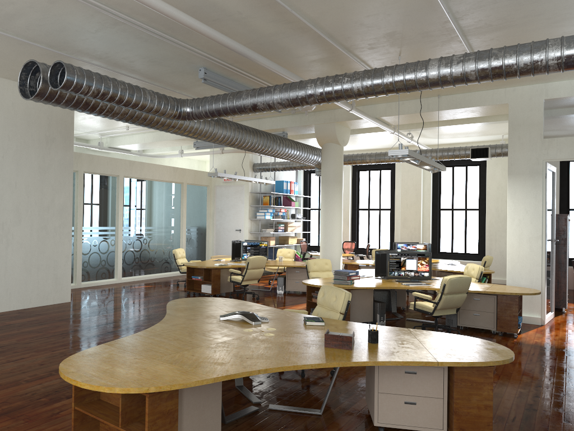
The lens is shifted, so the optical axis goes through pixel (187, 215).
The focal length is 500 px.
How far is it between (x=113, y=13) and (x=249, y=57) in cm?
188

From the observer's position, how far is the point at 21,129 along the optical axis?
9.76 meters

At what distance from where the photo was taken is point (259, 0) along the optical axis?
593 cm

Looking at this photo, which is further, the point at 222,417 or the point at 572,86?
the point at 572,86

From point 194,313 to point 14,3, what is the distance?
4354mm

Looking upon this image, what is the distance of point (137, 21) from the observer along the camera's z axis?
6523 mm

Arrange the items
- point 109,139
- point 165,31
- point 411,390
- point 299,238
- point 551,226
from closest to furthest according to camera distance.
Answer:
point 411,390
point 165,31
point 551,226
point 109,139
point 299,238

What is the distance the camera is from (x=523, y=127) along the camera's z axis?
9.32 m

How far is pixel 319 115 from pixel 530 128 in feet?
13.8

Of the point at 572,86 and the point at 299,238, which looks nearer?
the point at 572,86

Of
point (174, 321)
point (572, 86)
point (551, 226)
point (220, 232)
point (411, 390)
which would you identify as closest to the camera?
point (411, 390)

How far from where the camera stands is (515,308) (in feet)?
26.2

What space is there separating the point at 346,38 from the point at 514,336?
17.9ft

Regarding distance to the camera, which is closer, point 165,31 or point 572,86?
point 165,31

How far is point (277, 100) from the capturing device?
6.81 metres

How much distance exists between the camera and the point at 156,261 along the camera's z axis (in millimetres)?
15421

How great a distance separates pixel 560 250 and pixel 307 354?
951 centimetres

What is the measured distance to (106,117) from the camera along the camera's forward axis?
7436 millimetres

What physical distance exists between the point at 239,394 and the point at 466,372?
7.09 feet

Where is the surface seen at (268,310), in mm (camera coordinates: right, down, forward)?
(976, 1144, 6022)

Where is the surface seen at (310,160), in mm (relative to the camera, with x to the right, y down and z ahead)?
(3192, -1431, 12886)

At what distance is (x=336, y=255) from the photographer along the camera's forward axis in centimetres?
1187

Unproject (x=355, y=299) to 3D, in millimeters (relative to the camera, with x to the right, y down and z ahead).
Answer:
(2927, 1460, 8661)
